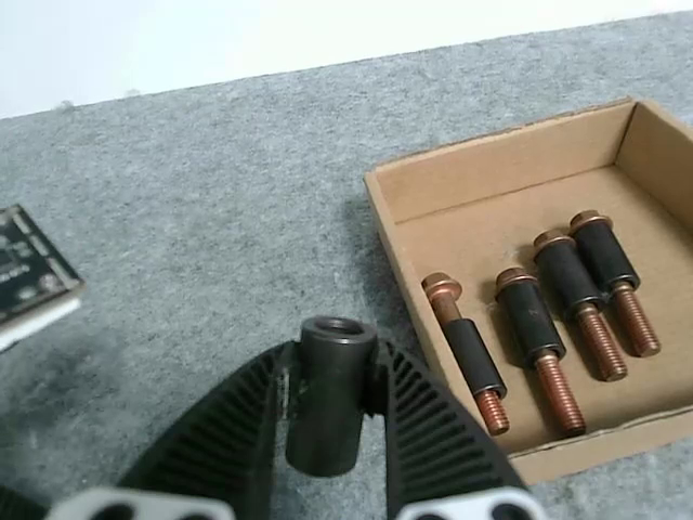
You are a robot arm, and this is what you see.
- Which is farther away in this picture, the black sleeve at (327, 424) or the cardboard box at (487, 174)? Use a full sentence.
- Out of the black sleeve at (327, 424) and the cardboard box at (487, 174), the one further from the camera is the cardboard box.
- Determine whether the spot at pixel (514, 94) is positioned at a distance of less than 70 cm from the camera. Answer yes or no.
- yes
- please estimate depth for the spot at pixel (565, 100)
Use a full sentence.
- The distance from the camera to the spot at pixel (565, 100) is 33.5 cm.
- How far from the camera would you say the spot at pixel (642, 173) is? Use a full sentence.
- The camera is separated from the spot at pixel (642, 173) by 25.9 cm.
